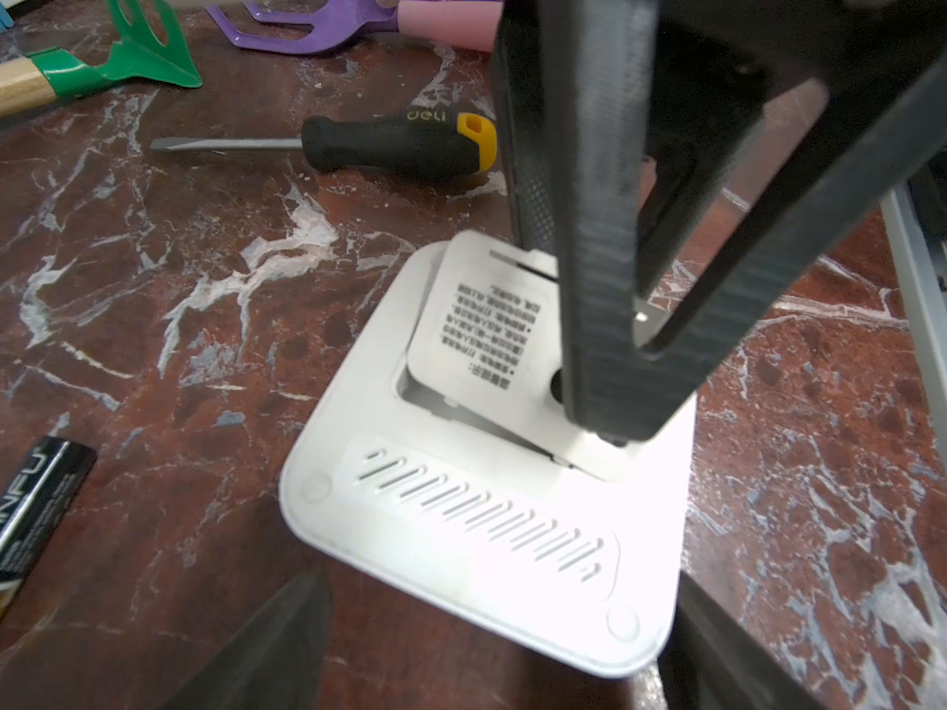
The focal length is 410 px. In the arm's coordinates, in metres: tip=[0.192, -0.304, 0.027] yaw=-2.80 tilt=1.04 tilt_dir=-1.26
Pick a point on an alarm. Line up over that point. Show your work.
Alarm: pixel (476, 534)
Spot straight below the gripper: (489, 591)
Error right in the picture ≈ -0.004 m
Error up in the picture ≈ 0.008 m
Picture right, in the arm's axes = (cos(yaw), sin(yaw)) = (cos(-2.80), sin(-2.80)) = (-0.942, -0.335)
Picture up, in the arm's axes = (-sin(yaw), cos(yaw)) = (0.335, -0.942)
Move = error right × picture right + error up × picture up = -0.004 × (-0.942, -0.335) + 0.008 × (0.335, -0.942) = (0.006, -0.006) m
Target = tip + move = (0.192, -0.304) + (0.006, -0.006) = (0.198, -0.310) m
Distance to move = √(0.006² + (-0.006)²) = 0.008 m
Already lined up (within 0.02 m)? 0.008 < 0.02, so yes
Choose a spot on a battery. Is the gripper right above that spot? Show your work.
Battery: pixel (3, 546)
Spot straight below the gripper: (489, 591)
Error right in the picture ≈ -0.122 m
Error up in the picture ≈ 0.010 m
Picture right, in the arm's axes = (cos(yaw), sin(yaw)) = (cos(-2.80), sin(-2.80)) = (-0.942, -0.335)
Picture up, in the arm's axes = (-sin(yaw), cos(yaw)) = (0.335, -0.942)
Move = error right × picture right + error up × picture up = -0.122 × (-0.942, -0.335) + 0.010 × (0.335, -0.942) = (0.118, 0.031) m
Target = tip + move = (0.192, -0.304) + (0.118, 0.031) = (0.310, -0.273) m
Distance to move = √(0.118² + 0.031²) = 0.122 m
Lined up (within 0.02 m)? 0.122 ≥ 0.02, so no
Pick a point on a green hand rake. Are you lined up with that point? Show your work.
Green hand rake: pixel (116, 62)
Spot straight below the gripper: (489, 591)
Error right in the picture ≈ -0.201 m
Error up in the picture ≈ 0.240 m
Picture right, in the arm's axes = (cos(yaw), sin(yaw)) = (cos(-2.80), sin(-2.80)) = (-0.942, -0.335)
Picture up, in the arm's axes = (-sin(yaw), cos(yaw)) = (0.335, -0.942)
Move = error right × picture right + error up × picture up = -0.201 × (-0.942, -0.335) + 0.240 × (0.335, -0.942) = (0.270, -0.159) m
Target = tip + move = (0.192, -0.304) + (0.270, -0.159) = (0.462, -0.463) m
Distance to move = √(0.270² + (-0.159)²) = 0.313 m
Lined up (within 0.02 m)? 0.313 ≥ 0.02, so no
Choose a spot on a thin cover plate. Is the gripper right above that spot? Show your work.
Thin cover plate: pixel (476, 340)
Spot straight below the gripper: (489, 591)
Error right in the picture ≈ -0.003 m
Error up in the picture ≈ 0.047 m
Picture right, in the arm's axes = (cos(yaw), sin(yaw)) = (cos(-2.80), sin(-2.80)) = (-0.942, -0.335)
Picture up, in the arm's axes = (-sin(yaw), cos(yaw)) = (0.335, -0.942)
Move = error right × picture right + error up × picture up = -0.003 × (-0.942, -0.335) + 0.047 × (0.335, -0.942) = (0.019, -0.043) m
Target = tip + move = (0.192, -0.304) + (0.019, -0.043) = (0.211, -0.347) m
Distance to move = √(0.019² + (-0.043)²) = 0.047 m
Lined up (within 0.02 m)? 0.047 ≥ 0.02, so no
